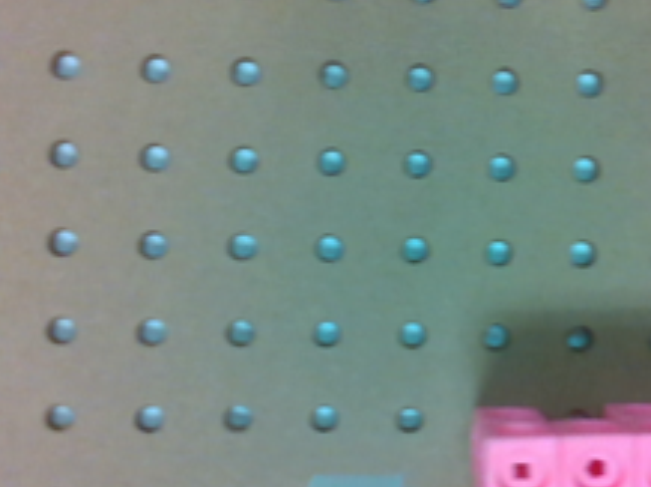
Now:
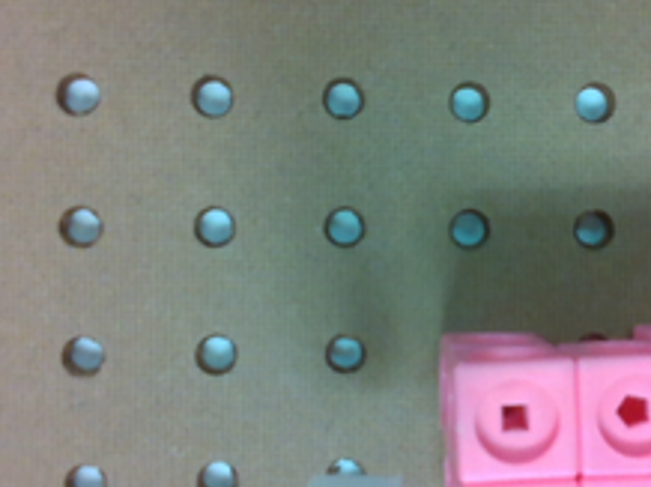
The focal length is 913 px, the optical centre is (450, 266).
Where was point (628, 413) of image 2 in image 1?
[593, 469]
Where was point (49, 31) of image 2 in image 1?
[224, 204]
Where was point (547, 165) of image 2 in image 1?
[549, 295]
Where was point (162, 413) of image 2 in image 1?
[290, 455]
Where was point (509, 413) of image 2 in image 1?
[517, 468]
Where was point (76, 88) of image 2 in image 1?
[239, 240]
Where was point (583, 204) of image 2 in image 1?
[573, 322]
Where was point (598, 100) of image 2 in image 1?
[585, 249]
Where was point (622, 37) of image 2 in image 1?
[601, 211]
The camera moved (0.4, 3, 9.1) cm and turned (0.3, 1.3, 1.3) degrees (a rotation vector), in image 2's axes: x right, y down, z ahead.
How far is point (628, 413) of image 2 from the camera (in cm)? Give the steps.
Match in image 1: (593, 469)
Lens distortion: small
Without the rotation = (593, 469) rotated by (-0.3, -1.3, -1.3) degrees = (577, 470)
Disparity in y = 470 - 413 = 57 px
Pixels from centre = 470 - 266 = 204 px
Depth = (focal length * move down - pixels from centre * move ahead) / disparity = (913 * 3 - 204 * 9.1) / 57 = (2739 - 1856.4) / 57 = 882.6 / 57 = 15.5 cm
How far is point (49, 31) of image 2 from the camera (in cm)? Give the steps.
Match in image 1: (224, 204)
Lens distortion: small
Without the rotation = (224, 204) rotated by (-0.3, -1.3, -1.3) degrees = (201, 214)
Disparity in y = 214 - 31 = 183 px
Pixels from centre = 214 - 266 = -52 px
Depth = (focal length * move down - pixels from centre * move ahead) / disparity = (913 * 3 - (-52) * 9.1) / 183 = (2739 - (-473.2)) / 183 = 3212.2 / 183 = 17.6 cm
